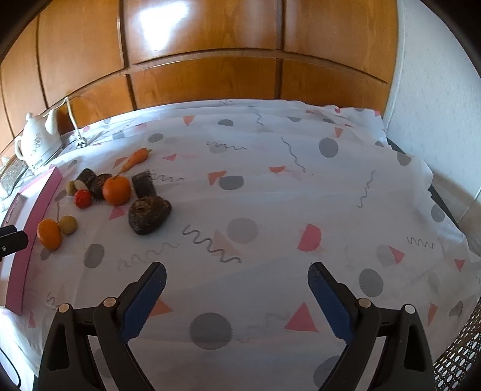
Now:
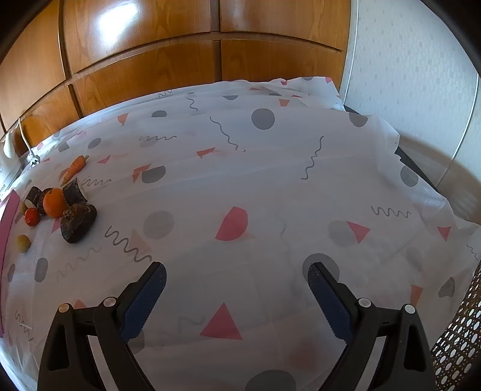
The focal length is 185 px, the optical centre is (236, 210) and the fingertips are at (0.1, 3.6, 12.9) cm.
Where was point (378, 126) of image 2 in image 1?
[418, 167]
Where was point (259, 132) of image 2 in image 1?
[324, 159]
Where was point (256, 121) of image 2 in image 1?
[322, 149]
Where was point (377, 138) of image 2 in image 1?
[416, 177]
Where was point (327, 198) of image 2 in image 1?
[376, 226]
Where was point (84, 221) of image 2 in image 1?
[161, 215]
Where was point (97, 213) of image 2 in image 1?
[171, 209]
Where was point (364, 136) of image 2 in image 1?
[406, 174]
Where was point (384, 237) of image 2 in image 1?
[414, 262]
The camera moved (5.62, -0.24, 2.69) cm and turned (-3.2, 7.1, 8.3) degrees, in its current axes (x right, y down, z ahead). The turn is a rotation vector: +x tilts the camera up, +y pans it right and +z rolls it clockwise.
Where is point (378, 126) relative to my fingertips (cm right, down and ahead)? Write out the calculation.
Match in image 1: (418, 167)
Lens distortion: too large to triangulate
Depth ≈ 18.1 cm
Right of the camera ≈ 19.6 cm
Down from the camera ≈ -11.6 cm
Offset = (right, down, depth) − fingertips = (19.6, -11.6, 18.1) − (0.1, 3.6, 12.9) = (19.5, -15.2, 5.2) cm
Between the fingers? no
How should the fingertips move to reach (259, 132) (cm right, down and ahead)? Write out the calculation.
Match in image 1: (324, 159)
Lens distortion: too large to triangulate
Depth ≈ 23.0 cm
Right of the camera ≈ 3.1 cm
Down from the camera ≈ -10.4 cm
Offset = (right, down, depth) − fingertips = (3.1, -10.4, 23.0) − (0.1, 3.6, 12.9) = (3.0, -14.0, 10.1) cm
Between the fingers? no
